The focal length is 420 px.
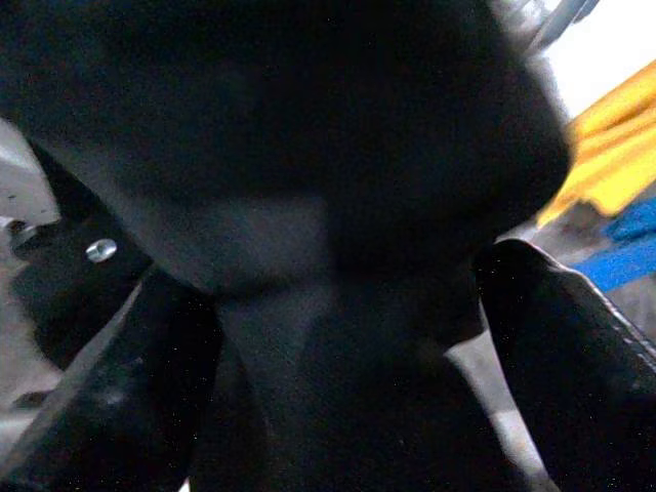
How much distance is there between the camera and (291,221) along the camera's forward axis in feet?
0.210

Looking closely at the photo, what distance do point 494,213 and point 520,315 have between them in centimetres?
2.1

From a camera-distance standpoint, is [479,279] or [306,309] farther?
[479,279]

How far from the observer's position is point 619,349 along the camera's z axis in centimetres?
5.9

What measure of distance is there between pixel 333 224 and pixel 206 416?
0.160 feet

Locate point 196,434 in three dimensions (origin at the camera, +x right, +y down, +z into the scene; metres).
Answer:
(-0.024, 0.034, 0.073)

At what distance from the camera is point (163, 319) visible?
0.224 ft

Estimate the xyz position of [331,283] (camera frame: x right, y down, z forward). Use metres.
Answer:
(0.000, 0.007, 0.069)

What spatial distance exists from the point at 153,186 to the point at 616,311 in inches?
3.08

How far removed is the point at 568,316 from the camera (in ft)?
0.224

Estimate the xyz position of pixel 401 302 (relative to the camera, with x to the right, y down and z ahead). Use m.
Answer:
(0.013, 0.011, 0.074)

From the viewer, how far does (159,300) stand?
2.78 inches

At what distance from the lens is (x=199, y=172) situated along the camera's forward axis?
6.3 centimetres

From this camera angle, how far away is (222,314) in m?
0.068

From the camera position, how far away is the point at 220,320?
72 millimetres

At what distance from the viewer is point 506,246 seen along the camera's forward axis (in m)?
0.092

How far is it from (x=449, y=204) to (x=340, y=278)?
0.022 meters

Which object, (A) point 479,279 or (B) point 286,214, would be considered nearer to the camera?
(B) point 286,214

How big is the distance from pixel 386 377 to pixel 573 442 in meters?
0.030

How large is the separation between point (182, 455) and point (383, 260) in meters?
0.046

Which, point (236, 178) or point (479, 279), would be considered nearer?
point (236, 178)
